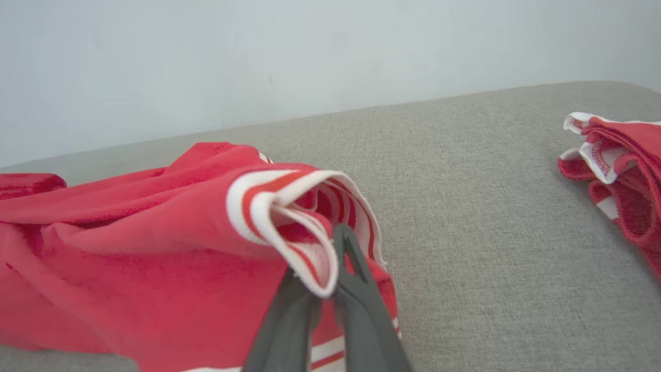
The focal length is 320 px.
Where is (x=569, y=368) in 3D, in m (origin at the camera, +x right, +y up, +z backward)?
(0.120, -0.090, -0.142)

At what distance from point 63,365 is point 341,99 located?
1.688 ft

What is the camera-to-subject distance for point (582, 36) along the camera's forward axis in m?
0.501

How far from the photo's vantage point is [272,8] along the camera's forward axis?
51.6cm

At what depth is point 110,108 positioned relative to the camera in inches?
24.69

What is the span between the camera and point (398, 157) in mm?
301

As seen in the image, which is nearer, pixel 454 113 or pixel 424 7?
pixel 454 113

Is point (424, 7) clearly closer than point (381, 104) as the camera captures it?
Yes

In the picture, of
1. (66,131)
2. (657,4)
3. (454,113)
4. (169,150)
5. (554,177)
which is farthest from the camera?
(66,131)

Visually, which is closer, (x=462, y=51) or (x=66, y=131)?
(x=462, y=51)

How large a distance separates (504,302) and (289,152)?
0.249 meters

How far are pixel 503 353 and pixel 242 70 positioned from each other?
558 mm

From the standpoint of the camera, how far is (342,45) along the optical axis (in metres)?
0.537

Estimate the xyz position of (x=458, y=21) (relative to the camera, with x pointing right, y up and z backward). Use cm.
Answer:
(19.4, 24.8, -50.5)

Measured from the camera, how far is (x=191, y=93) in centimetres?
59.9

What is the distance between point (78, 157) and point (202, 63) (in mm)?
243

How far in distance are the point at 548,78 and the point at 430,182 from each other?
431mm

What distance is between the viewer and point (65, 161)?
466 millimetres

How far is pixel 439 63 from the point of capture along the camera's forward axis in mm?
540

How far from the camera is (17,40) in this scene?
1.857 feet

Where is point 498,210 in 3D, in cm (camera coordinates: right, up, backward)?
(12.1, -1.8, -22.6)

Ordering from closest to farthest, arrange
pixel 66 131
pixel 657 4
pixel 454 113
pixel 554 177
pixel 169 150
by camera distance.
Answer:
pixel 554 177 → pixel 454 113 → pixel 169 150 → pixel 657 4 → pixel 66 131

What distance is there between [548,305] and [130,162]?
448 mm
